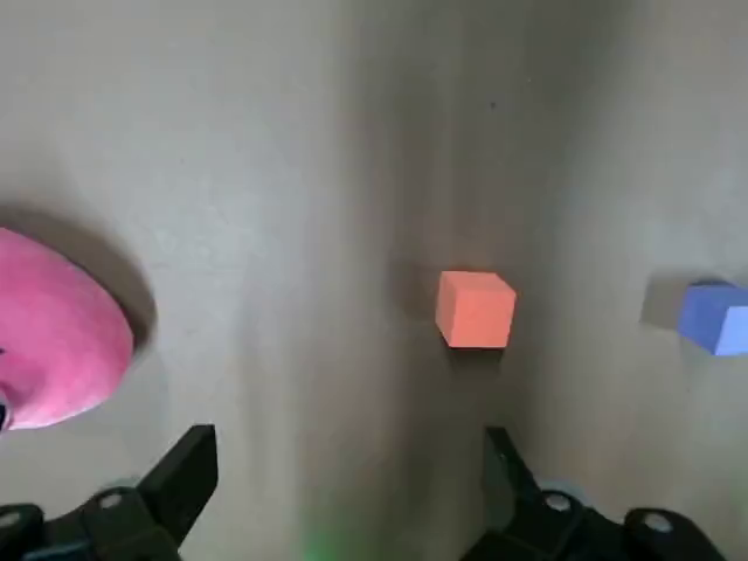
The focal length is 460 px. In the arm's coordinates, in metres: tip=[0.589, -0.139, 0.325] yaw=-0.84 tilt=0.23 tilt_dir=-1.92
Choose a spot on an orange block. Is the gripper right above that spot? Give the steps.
Orange block: pixel (476, 307)
Spot straight below the gripper: (337, 233)
Error right in the image ≈ 0.130 m
Error up in the image ≈ -0.064 m
Image right, in the arm's axes = (cos(yaw), sin(yaw)) = (cos(-0.84), sin(-0.84)) = (0.667, -0.745)
Image up, in the arm's axes = (-sin(yaw), cos(yaw)) = (0.745, 0.667)
Move = error right × image right + error up × image up = 0.130 × (0.667, -0.745) + (-0.064) × (0.745, 0.667) = (0.039, -0.140) m
Goal = tip + move = (0.589, -0.139) + (0.039, -0.140) = (0.628, -0.279) m
Distance to move = √(0.039² + (-0.140)²) = 0.145 m
Lined up (within 0.02 m)? 0.145 ≥ 0.02, so no
